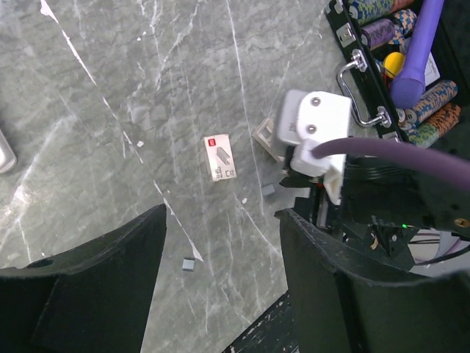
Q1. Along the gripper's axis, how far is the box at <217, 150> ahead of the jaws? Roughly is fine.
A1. Around 158 mm forward.

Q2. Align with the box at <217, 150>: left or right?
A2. I'm going with left.

